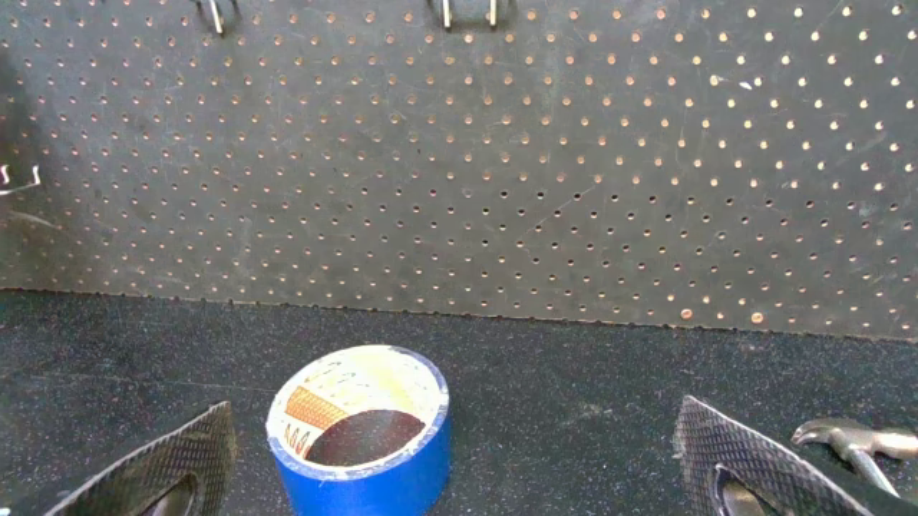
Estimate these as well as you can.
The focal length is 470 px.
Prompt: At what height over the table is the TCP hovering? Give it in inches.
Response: 6.1 inches.

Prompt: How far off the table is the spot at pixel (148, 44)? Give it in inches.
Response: 7.9 inches.

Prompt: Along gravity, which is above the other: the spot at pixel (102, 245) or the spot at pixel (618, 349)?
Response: The spot at pixel (102, 245).

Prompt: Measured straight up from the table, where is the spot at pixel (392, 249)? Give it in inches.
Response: 2.2 inches.

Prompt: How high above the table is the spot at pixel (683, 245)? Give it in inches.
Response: 2.7 inches.

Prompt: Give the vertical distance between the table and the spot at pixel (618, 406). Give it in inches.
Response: 0.0 inches.

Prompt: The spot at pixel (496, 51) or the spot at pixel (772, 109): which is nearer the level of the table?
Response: The spot at pixel (772, 109).

